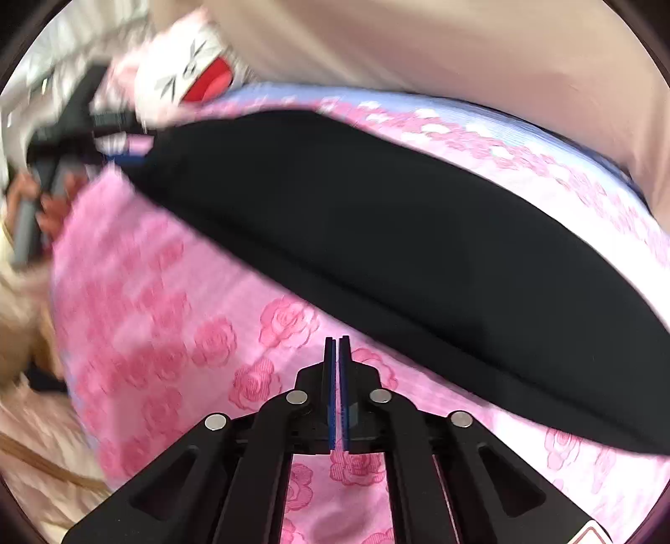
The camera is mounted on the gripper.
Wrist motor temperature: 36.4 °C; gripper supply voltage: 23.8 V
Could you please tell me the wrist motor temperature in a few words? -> It is 36.4 °C
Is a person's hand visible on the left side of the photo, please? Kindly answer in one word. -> Yes
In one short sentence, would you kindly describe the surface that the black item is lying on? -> It is lying on a bed with a pink, rose-patterned sheet.
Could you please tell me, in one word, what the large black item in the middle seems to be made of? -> Fabric
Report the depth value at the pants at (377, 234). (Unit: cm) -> Approx. 18.5 centimetres
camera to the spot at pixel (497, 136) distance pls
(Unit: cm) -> Approx. 30.4 centimetres
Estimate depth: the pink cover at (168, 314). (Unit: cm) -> Approx. 16.4 centimetres
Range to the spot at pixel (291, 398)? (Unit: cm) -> Approx. 7.8 centimetres
